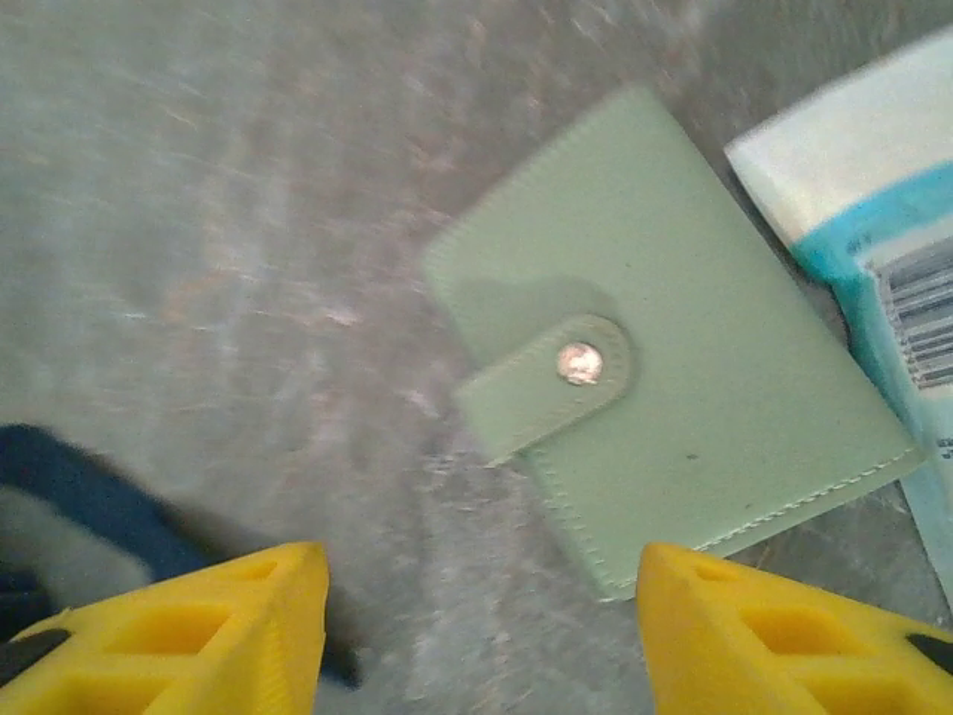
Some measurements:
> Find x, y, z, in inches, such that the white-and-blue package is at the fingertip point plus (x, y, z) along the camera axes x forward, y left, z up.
[1.0, -3.2, 2.7]
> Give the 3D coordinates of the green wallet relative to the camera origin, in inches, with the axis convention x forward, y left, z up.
[5.1, -1.7, -0.8]
